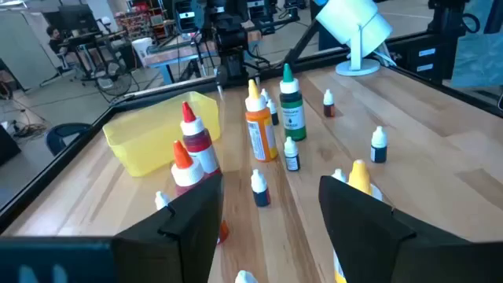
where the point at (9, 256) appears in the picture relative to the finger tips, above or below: Below.
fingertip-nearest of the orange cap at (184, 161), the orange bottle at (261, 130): The orange cap.
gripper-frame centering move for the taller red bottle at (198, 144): 8 cm to the left, then 5 cm down.
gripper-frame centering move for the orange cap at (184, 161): 7 cm to the left, then 4 cm down.
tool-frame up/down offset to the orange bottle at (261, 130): 5 cm down.
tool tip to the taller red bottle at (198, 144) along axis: 19 cm.
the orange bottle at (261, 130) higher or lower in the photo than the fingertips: Higher.
